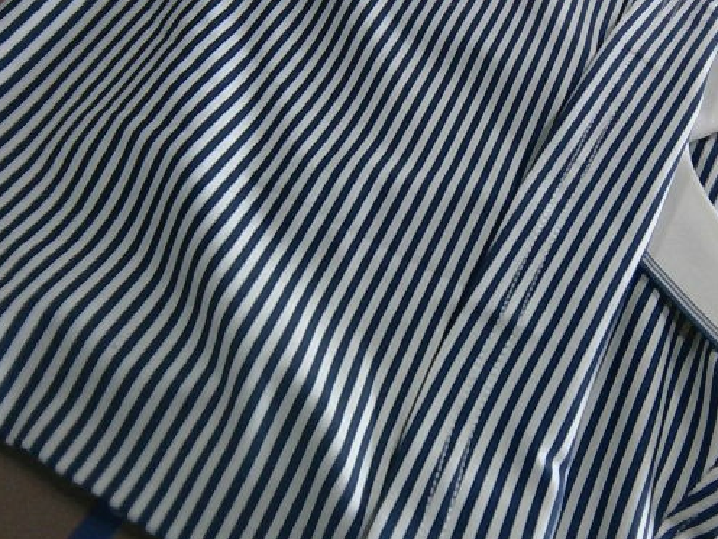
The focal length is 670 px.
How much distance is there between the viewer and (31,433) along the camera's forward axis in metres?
0.206

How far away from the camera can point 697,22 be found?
0.990ft

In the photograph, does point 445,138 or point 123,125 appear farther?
point 445,138

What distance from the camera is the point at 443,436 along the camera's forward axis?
0.212 meters

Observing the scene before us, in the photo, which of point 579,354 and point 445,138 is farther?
point 445,138

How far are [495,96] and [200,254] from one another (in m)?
0.139

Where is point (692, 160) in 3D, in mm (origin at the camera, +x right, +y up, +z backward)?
(142, 47, -276)

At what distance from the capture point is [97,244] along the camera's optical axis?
0.230 meters

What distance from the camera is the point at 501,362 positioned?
226mm

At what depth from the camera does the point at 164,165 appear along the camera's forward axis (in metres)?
0.236

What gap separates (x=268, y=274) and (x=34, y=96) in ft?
0.369

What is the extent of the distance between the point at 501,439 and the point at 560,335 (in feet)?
0.141

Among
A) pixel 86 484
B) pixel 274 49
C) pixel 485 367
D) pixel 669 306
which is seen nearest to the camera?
pixel 86 484

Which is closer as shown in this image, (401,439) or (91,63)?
(401,439)

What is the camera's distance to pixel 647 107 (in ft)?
0.903

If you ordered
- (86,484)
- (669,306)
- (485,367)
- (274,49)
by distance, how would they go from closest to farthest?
1. (86,484)
2. (485,367)
3. (669,306)
4. (274,49)

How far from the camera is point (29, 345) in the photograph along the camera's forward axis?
0.211 metres

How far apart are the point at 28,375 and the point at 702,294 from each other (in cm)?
23.1

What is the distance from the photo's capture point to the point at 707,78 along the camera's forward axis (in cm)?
28.1

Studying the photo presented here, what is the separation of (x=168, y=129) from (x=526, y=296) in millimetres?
141

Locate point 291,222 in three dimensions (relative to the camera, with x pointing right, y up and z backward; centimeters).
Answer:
(-2.4, 1.7, -23.8)

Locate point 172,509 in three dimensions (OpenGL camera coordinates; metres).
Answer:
(-0.054, -0.069, -0.199)

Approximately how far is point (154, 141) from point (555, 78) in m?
0.164
